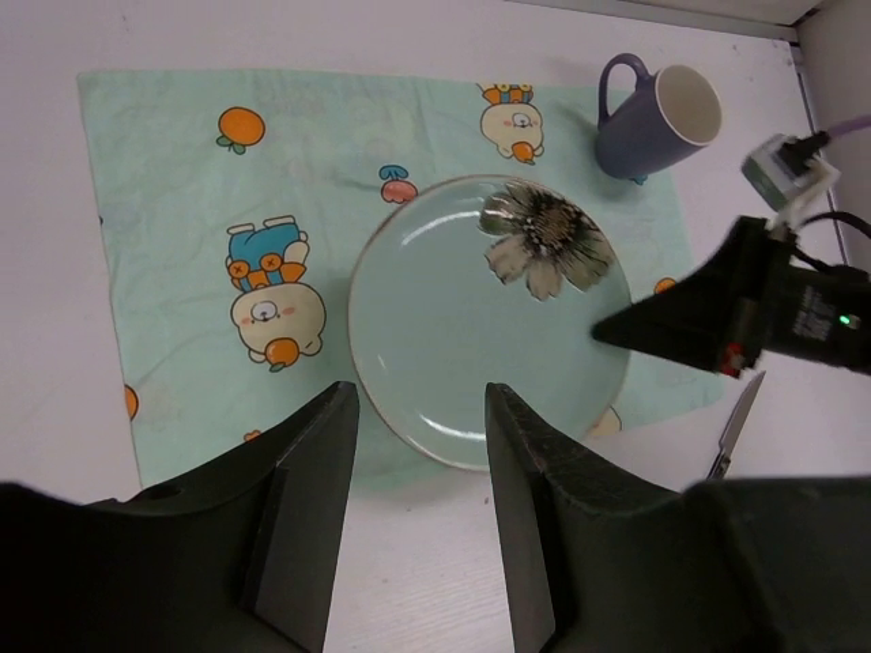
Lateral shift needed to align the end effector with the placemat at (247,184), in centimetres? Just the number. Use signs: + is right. -14.7
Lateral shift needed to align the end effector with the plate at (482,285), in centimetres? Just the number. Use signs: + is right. 3.5
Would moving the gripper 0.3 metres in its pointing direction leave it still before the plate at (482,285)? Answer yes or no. no
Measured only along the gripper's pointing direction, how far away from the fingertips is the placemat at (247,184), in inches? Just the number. 11.0
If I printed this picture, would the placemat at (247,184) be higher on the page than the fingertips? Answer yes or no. yes
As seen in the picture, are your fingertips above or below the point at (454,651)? above
